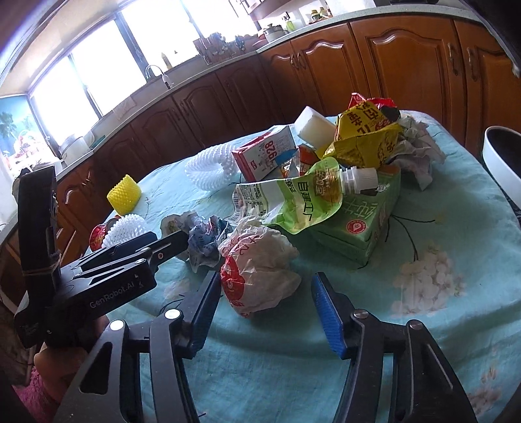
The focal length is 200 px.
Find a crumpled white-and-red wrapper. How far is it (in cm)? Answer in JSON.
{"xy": [257, 270], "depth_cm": 10.6}
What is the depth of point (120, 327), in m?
0.060
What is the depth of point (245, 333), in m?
0.120
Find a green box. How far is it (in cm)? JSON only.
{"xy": [358, 225], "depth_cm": 11.5}
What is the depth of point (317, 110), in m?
0.997
